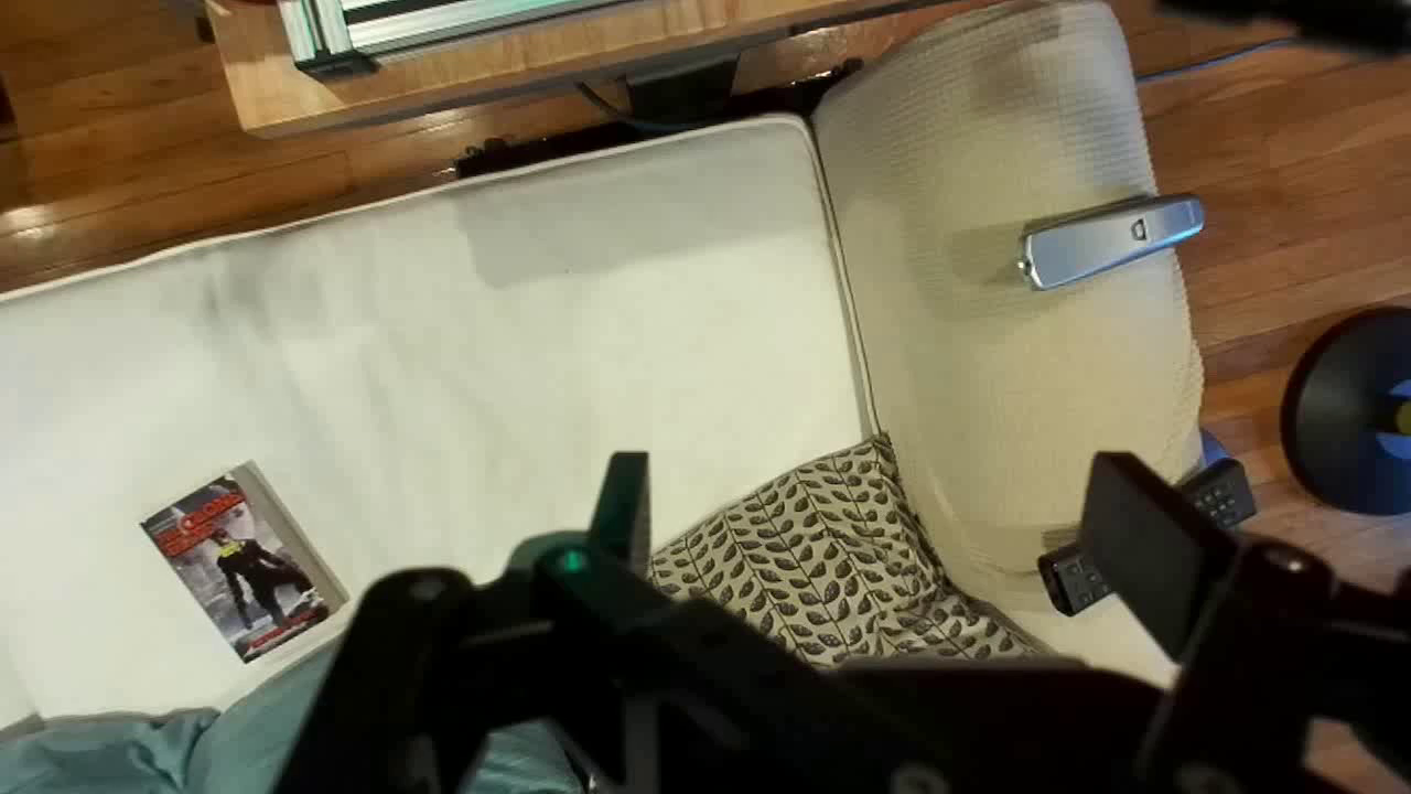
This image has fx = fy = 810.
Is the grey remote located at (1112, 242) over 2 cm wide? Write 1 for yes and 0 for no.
1
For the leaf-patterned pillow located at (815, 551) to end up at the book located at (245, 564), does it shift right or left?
left
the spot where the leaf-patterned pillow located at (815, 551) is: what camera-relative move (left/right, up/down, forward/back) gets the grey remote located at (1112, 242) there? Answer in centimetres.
20.7 cm left; 26.3 cm down; 14.7 cm forward
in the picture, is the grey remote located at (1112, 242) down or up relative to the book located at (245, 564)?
up
